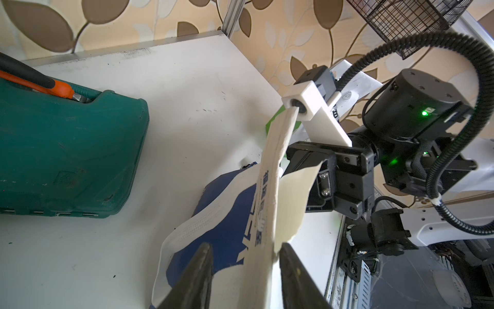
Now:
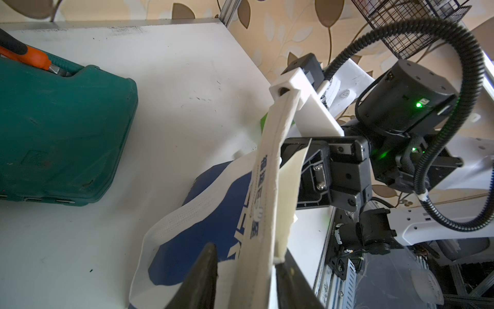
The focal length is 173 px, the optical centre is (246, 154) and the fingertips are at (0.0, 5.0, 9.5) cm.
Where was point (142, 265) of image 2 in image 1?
[161, 271]
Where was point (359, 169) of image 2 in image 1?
[363, 180]
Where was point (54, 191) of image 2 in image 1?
[81, 206]
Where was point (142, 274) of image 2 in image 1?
[161, 279]
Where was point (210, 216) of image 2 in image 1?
[220, 224]
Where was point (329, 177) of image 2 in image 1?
[334, 184]
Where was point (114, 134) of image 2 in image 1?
[129, 152]
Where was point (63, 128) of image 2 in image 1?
[86, 149]
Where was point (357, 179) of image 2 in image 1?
[360, 189]
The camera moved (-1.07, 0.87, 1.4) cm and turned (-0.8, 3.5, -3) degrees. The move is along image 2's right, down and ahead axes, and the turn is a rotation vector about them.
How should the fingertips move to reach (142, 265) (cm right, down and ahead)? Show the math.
In image 1: (161, 271)
Lens distortion: small
Without the rotation = (161, 271) rotated by (0.8, -3.5, 3) degrees = (142, 266)
Parallax in y = 266 - 265 = 1 px, too small to triangulate
Estimated depth ≈ 22.3 cm
Right of the camera ≈ -13.4 cm
Down from the camera ≈ 13.5 cm
From the fingertips = (right, down, depth) - fingertips = (-13.4, 13.5, 22.3) - (0.0, 5.0, 9.5) = (-13.4, 8.5, 12.8) cm
Between the fingers? no
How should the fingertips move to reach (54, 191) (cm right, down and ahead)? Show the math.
In image 1: (81, 206)
Lens distortion: small
Without the rotation = (81, 206) rotated by (0.8, -3.5, 3) degrees = (58, 197)
Parallax in y = 197 - 191 = 6 px, too small to triangulate
Estimated depth ≈ 19.0 cm
Right of the camera ≈ -21.2 cm
Down from the camera ≈ 3.8 cm
From the fingertips = (right, down, depth) - fingertips = (-21.2, 3.8, 19.0) - (0.0, 5.0, 9.5) = (-21.2, -1.2, 9.5) cm
Between the fingers? no
